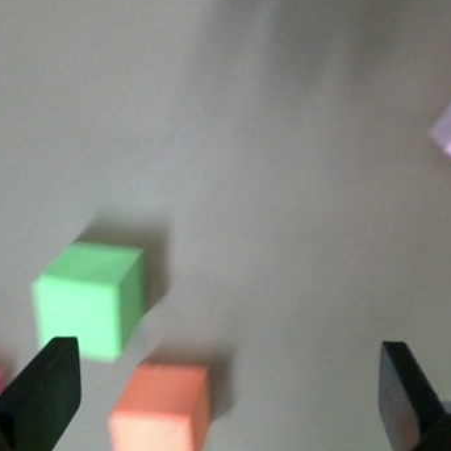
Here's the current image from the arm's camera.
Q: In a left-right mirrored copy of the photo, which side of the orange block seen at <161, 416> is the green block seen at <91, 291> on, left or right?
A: Right.
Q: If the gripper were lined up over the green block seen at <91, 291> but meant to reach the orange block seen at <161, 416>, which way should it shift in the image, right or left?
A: Right.
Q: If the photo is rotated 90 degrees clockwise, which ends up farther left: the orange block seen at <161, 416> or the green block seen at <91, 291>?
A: The orange block.
